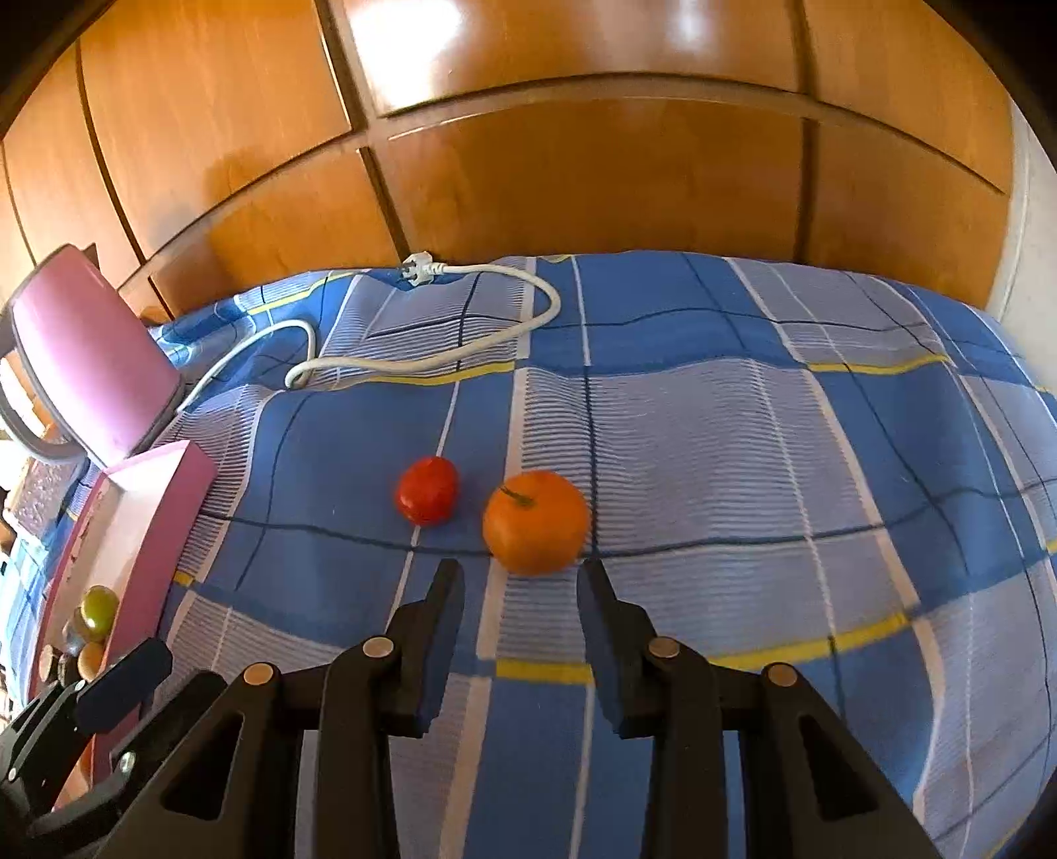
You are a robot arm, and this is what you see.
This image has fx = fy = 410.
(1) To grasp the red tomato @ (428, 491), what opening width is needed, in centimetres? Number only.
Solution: 2.7
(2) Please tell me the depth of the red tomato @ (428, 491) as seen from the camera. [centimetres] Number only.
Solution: 16.4
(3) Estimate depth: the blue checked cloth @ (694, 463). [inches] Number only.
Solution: 6.6
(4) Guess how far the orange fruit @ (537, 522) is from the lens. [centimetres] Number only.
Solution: 13.5
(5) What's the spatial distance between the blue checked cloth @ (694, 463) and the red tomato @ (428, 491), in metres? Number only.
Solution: 0.115
